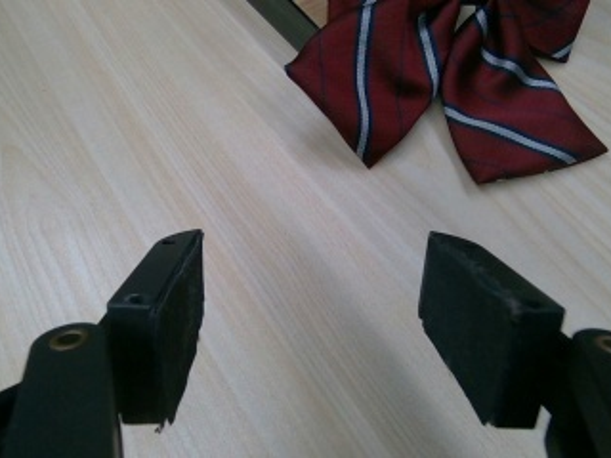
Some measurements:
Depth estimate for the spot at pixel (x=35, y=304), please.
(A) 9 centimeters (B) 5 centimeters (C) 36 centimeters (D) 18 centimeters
(D) 18 centimeters

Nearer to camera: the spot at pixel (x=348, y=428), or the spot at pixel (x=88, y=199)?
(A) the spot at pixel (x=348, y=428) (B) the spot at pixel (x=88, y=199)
(A) the spot at pixel (x=348, y=428)

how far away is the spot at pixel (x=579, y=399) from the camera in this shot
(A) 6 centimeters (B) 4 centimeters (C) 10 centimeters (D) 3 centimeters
(A) 6 centimeters

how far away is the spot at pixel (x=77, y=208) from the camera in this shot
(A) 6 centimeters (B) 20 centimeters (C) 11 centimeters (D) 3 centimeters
(B) 20 centimeters

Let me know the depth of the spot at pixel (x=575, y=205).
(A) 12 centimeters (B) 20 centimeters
(B) 20 centimeters

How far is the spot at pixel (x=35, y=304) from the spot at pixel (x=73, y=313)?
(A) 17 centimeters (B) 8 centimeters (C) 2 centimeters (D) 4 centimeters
(C) 2 centimeters

